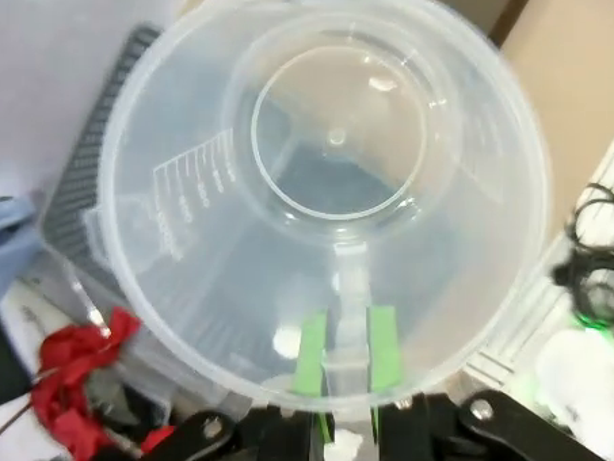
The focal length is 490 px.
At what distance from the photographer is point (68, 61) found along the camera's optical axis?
1563mm

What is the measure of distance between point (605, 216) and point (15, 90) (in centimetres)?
192.2

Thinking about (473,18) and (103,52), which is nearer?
(473,18)

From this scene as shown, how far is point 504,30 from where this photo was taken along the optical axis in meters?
0.547

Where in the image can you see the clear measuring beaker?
(330, 157)

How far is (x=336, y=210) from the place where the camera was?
21.3 centimetres

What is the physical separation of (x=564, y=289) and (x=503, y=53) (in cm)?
43.2

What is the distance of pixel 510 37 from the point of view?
0.571 meters

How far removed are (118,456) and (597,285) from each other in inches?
60.78

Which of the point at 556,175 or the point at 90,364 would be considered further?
the point at 90,364

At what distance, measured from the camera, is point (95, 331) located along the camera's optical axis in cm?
167.9

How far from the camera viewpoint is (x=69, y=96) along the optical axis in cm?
159.7

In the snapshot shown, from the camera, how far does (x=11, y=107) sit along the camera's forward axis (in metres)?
1.629

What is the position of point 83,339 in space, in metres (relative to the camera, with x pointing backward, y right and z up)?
(-1.651, -0.817, -0.407)

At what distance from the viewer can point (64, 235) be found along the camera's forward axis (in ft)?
1.931

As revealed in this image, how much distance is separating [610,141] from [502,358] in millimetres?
432

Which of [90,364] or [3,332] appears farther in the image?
[90,364]

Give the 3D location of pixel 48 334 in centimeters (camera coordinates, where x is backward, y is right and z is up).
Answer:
(-181.6, -106.7, -43.9)
